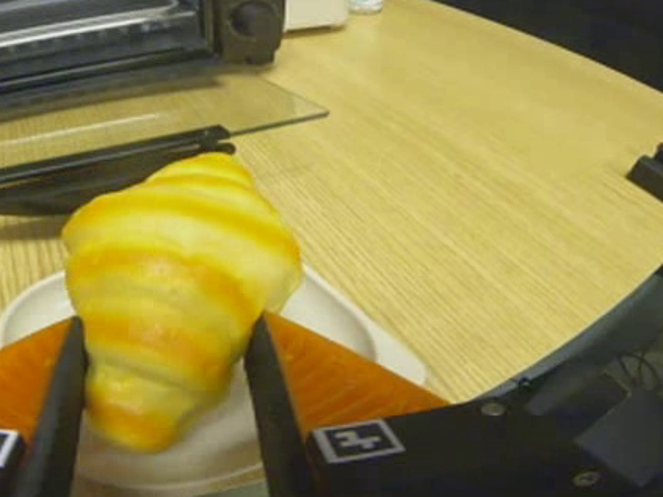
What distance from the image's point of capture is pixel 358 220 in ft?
0.944

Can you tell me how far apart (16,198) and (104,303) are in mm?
135

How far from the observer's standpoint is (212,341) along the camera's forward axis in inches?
5.16

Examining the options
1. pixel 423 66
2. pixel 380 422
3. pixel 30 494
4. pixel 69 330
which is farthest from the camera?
pixel 423 66

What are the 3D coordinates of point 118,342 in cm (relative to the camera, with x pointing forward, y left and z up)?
(12.2, 5.2, -2.9)

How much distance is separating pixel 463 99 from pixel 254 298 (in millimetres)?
353

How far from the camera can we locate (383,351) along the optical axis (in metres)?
0.206

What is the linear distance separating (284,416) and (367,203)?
0.214 metres

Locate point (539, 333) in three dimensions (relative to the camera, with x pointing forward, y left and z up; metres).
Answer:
(0.241, -0.107, -0.052)

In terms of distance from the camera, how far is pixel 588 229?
307mm

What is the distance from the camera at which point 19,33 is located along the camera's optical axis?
0.292 m

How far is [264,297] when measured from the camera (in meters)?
0.150

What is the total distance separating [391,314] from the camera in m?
0.241

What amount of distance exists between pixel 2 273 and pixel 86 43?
8.64 inches

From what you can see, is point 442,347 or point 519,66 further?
point 519,66

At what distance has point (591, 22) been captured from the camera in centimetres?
89.8

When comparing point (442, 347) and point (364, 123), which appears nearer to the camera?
point (442, 347)

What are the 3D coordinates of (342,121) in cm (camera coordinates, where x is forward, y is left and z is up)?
(37.1, -1.0, 10.6)

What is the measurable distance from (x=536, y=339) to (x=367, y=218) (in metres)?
0.123

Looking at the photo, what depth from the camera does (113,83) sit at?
1.143 feet

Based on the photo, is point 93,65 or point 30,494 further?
point 93,65

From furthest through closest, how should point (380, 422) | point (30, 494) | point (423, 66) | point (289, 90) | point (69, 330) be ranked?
point (423, 66) > point (289, 90) > point (69, 330) > point (380, 422) > point (30, 494)
